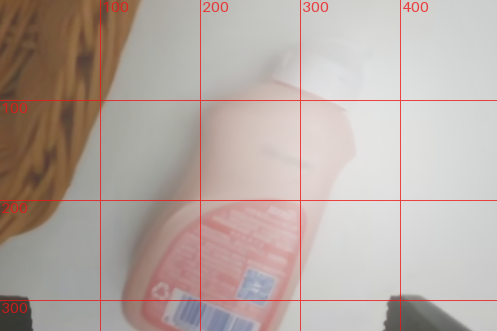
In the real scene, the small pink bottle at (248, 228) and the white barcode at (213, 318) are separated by 3.0 cm, point to point.
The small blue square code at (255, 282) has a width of 1.0 cm.
